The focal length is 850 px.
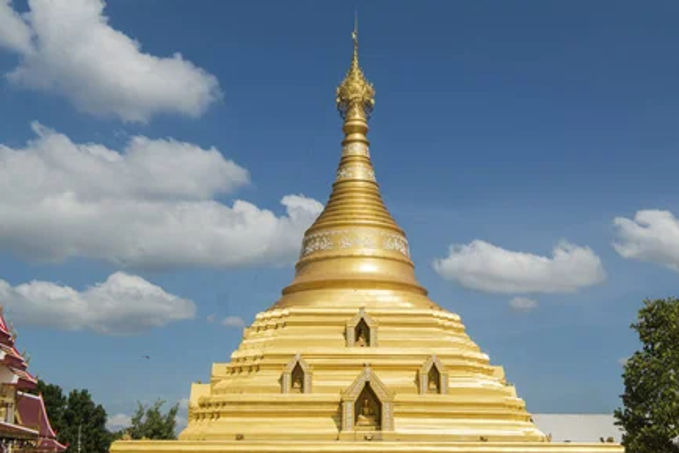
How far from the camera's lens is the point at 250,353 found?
116 ft

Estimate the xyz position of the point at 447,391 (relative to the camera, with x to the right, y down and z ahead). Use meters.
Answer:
(4.22, 6.42, 33.19)

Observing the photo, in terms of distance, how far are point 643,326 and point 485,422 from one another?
1160cm

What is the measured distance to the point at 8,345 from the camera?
104ft

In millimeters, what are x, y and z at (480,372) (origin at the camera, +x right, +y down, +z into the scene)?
(5866, 6059, 35337)

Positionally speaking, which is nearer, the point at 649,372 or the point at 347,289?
the point at 649,372

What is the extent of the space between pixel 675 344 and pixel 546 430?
40.5 metres

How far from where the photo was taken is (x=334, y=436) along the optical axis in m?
31.2

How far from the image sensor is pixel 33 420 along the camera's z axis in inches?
1762

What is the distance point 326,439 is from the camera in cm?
3104

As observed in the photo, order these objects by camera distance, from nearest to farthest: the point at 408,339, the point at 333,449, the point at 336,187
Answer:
the point at 333,449, the point at 408,339, the point at 336,187

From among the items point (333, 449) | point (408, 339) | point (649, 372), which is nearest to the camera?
point (649, 372)

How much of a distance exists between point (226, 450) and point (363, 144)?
19300 millimetres

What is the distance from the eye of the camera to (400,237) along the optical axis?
135ft

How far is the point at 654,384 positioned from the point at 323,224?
22.3m

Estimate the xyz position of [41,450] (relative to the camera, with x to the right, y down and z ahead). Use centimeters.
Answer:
(-1388, 1046, 4011)

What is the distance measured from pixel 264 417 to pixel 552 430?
34.0 metres

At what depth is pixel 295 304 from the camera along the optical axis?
3856cm

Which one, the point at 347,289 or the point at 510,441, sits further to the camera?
the point at 347,289

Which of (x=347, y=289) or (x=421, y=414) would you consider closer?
(x=421, y=414)

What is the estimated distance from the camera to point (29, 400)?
45667 millimetres

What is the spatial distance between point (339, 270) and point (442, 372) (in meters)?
7.85

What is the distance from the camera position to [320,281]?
3872cm
